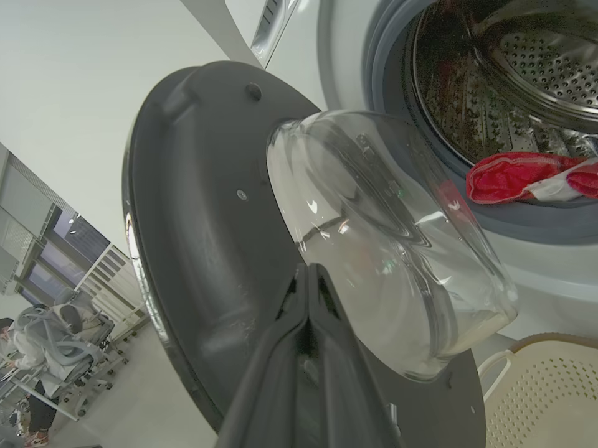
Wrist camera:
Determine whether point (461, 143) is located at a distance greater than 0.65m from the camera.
No.
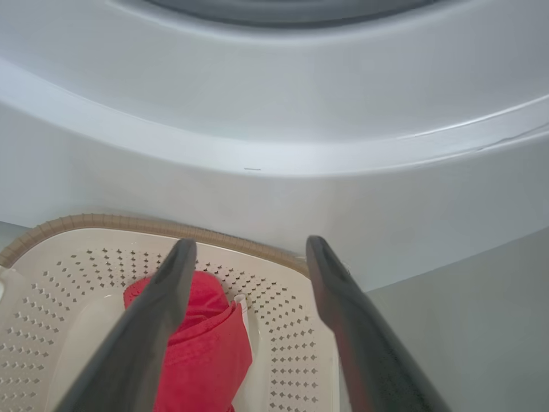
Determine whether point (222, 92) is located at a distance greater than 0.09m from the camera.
Yes.
